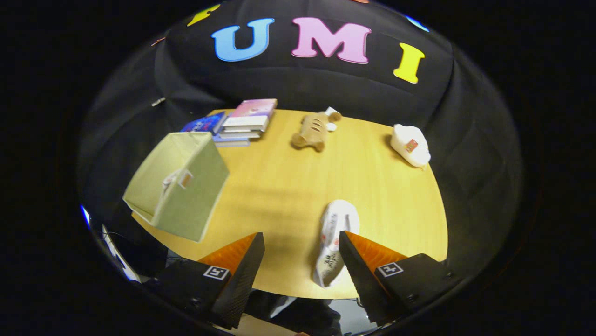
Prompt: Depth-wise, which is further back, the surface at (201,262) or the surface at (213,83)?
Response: The surface at (213,83)

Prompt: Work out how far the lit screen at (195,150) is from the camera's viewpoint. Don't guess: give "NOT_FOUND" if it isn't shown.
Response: NOT_FOUND

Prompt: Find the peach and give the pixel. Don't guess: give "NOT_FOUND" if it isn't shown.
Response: NOT_FOUND

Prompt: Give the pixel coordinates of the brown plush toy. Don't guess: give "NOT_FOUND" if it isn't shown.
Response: (313,130)

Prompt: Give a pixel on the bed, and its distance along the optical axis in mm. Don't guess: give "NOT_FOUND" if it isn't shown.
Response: NOT_FOUND

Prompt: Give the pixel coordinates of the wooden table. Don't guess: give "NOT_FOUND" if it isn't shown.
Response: (279,186)

